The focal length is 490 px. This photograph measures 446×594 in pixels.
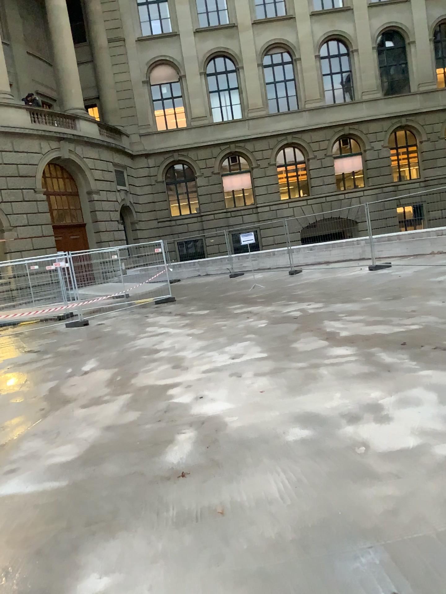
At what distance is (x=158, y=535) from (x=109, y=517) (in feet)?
1.33

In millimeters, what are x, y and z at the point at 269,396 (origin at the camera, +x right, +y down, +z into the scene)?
(439, 982, 4551)

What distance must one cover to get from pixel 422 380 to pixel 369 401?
0.62 metres

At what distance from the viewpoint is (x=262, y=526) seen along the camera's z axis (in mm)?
2484

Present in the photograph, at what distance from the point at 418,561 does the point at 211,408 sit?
101 inches

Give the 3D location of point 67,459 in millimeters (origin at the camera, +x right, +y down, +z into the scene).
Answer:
(-1176, 1287, 3750)

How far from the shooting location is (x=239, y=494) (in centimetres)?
284

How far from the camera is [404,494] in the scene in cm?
258

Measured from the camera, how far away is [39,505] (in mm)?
3074

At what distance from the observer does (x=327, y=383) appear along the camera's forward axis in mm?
4656

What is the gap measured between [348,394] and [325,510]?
5.90 ft

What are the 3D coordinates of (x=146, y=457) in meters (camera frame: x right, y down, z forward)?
(-0.55, 1.22, 3.59)

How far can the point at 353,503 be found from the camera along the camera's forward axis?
256 centimetres

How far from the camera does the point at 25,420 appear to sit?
4.89m

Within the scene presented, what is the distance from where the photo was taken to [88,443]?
4.03 m

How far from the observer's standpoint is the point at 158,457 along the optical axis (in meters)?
3.56
